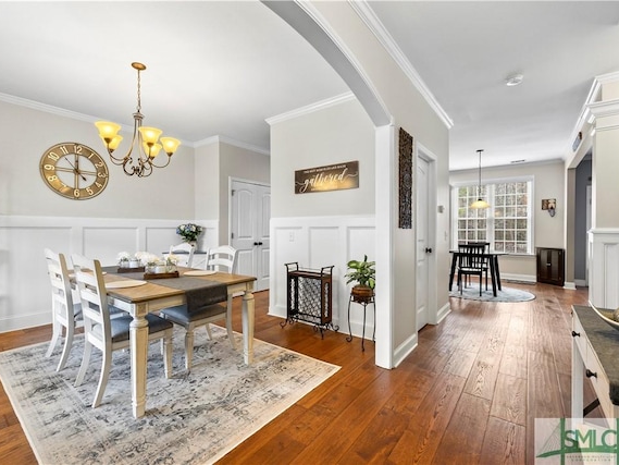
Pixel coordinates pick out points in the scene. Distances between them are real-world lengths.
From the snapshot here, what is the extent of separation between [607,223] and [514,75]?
1874 mm

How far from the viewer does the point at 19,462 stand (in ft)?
4.68

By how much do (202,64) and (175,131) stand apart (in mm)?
2159

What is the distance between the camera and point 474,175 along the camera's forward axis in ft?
25.2

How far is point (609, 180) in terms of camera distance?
10.9 ft

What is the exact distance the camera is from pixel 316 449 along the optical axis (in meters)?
1.57

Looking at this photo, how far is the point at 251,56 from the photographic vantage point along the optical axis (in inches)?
100

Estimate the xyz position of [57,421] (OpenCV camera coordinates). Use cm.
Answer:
(-151, 113, 172)

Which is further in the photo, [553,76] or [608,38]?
[553,76]

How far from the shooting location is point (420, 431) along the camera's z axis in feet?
5.68

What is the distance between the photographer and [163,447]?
5.08 ft

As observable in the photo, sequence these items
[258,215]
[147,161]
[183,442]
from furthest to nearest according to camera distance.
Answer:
[258,215] > [147,161] > [183,442]

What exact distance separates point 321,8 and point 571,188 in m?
6.74

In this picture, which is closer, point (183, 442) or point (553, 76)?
point (183, 442)

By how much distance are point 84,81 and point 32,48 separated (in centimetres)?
55

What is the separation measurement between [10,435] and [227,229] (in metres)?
3.53

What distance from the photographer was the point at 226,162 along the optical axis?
16.1ft

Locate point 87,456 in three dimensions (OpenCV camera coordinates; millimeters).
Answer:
(-1129, 1137, 1466)

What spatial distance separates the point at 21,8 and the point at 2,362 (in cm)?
277

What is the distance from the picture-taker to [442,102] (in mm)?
3670

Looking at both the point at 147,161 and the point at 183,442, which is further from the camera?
the point at 147,161

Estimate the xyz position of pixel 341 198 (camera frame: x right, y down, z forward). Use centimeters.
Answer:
(35, -38, 340)

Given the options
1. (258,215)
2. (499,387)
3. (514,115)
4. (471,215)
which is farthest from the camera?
(471,215)
